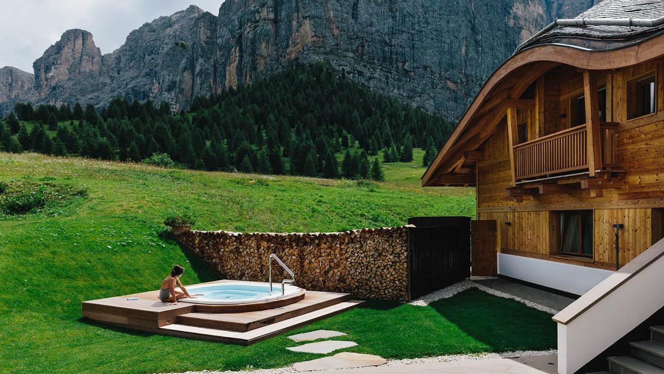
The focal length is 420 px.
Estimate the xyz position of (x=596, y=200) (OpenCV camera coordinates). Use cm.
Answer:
(558, 27, 884)

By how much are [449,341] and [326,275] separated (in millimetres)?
5264

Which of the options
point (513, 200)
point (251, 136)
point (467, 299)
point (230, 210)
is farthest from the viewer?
point (251, 136)

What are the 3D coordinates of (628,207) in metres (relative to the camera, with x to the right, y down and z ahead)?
(5.66, 0.38, 8.02)

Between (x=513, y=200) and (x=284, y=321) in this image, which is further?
(x=513, y=200)

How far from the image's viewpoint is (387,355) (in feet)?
19.9

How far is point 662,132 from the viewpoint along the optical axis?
7.30 meters

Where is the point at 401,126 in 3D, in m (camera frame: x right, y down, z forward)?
(11.80, -10.34, 71.75)

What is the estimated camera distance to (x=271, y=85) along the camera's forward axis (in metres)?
75.2

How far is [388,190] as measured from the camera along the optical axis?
3161cm

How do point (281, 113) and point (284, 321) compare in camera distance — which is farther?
point (281, 113)

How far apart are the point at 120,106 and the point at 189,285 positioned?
2498 inches

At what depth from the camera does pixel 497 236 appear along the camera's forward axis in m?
13.2

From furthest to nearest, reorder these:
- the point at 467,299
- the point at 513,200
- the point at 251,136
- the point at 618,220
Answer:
the point at 251,136 → the point at 513,200 → the point at 467,299 → the point at 618,220

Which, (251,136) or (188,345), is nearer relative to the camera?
(188,345)

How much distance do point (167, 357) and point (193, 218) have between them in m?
9.65

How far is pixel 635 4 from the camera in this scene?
8703 millimetres

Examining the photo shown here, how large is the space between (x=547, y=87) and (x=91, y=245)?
12964 mm

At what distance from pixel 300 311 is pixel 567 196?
6710 millimetres

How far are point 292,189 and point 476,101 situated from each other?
16923 mm

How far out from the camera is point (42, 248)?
11.1m

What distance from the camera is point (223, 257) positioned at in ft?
43.3

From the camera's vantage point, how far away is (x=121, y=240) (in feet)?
41.4
